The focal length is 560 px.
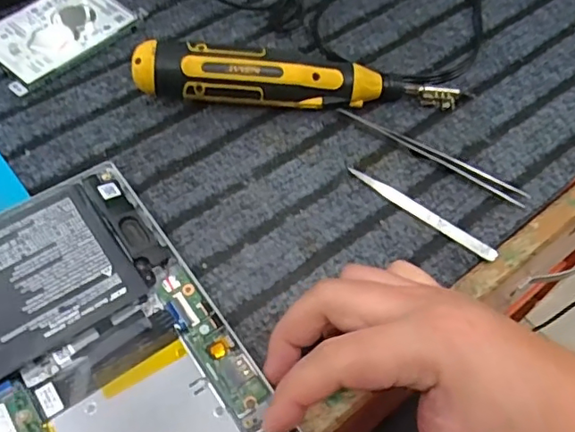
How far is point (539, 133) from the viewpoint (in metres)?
0.381

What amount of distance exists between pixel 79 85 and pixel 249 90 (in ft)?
0.405

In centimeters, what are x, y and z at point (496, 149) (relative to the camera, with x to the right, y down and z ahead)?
(13.8, -4.4, 37.2)

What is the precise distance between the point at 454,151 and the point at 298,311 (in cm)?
17.3

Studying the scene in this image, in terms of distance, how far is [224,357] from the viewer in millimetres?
277

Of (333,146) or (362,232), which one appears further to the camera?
(333,146)

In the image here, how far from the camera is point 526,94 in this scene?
1.310 feet

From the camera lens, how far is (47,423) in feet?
0.851

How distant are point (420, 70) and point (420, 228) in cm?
13.6

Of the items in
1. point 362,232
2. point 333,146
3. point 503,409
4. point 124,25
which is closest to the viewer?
point 503,409

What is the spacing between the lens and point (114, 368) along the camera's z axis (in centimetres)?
27.6

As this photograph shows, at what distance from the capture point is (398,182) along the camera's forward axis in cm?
35.5

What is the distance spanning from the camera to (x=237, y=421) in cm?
26.6

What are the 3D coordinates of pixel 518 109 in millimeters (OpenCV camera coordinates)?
(161, -74, 392)

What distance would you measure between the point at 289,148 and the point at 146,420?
187 millimetres

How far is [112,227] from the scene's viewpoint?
310 mm

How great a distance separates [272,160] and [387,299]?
145 mm

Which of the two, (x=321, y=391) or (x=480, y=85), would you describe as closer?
(x=321, y=391)

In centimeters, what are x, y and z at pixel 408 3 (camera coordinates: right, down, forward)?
(9.7, -17.1, 45.2)

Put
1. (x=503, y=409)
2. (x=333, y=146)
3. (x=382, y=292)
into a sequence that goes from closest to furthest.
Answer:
(x=503, y=409), (x=382, y=292), (x=333, y=146)

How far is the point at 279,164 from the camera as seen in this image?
1.184 feet

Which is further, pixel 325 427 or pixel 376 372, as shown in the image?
pixel 325 427

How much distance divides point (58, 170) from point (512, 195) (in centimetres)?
28.3
